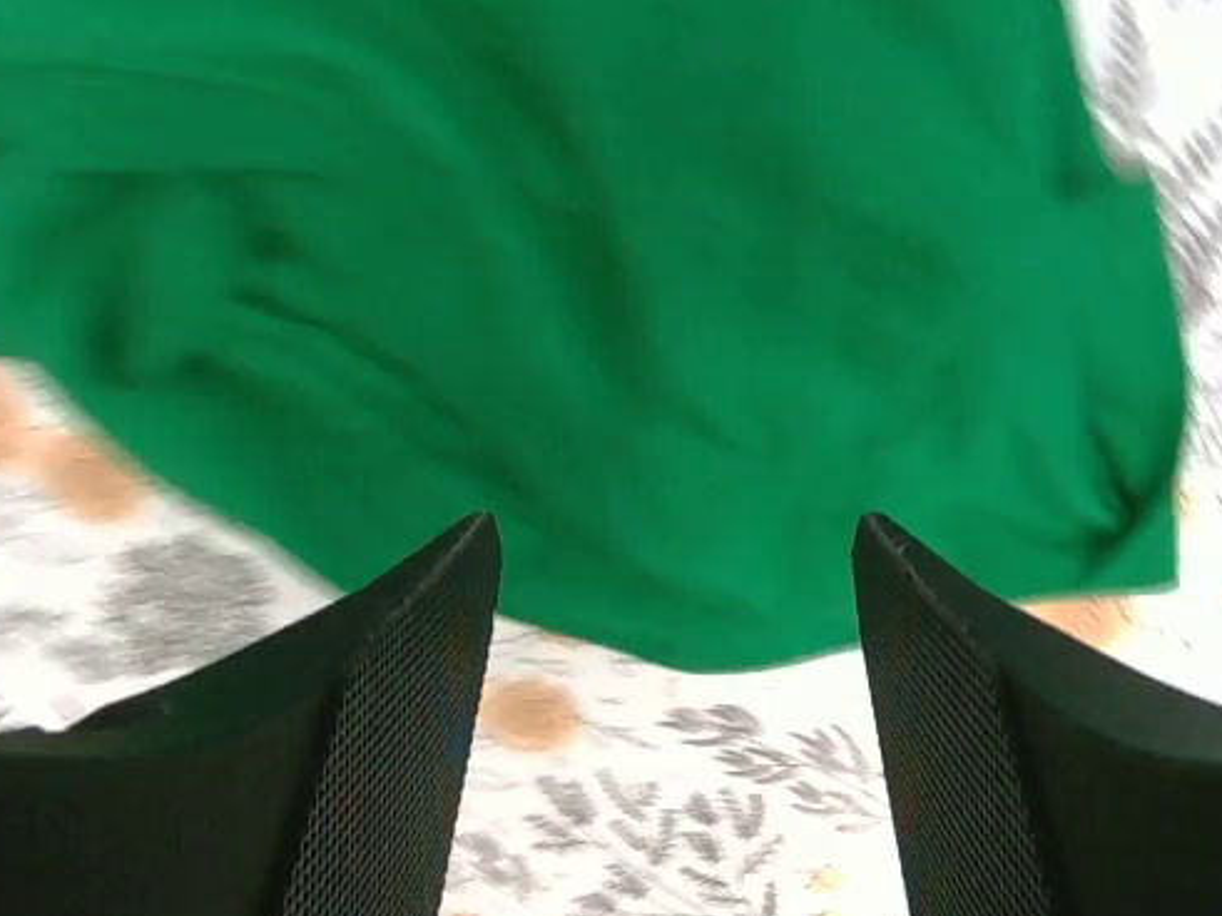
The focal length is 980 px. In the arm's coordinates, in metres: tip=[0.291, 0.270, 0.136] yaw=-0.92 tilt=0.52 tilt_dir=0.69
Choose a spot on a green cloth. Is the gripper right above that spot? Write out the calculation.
Green cloth: at (608, 172)
Where the gripper would land: (687, 359)
Offset right in the picture ≈ -0.016 m
Offset up in the picture ≈ 0.045 m
Picture right, in the arm's axes = (cos(yaw), sin(yaw)) = (cos(-0.92), sin(-0.92)) = (0.606, -0.796)
Picture up, in the arm's axes = (-sin(yaw), cos(yaw)) = (0.796, 0.606)
Move = offset right × picture right + offset up × picture up = -0.016 × (0.606, -0.796) + 0.045 × (0.796, 0.606) = (0.026, 0.040) m
Target = tip + move = (0.291, 0.270) + (0.026, 0.040) = (0.317, 0.310) m
Distance to move = √(0.026² + 0.040²) = 0.048 m
Lined up (within 0.02 m)? 0.048 ≥ 0.02, so no
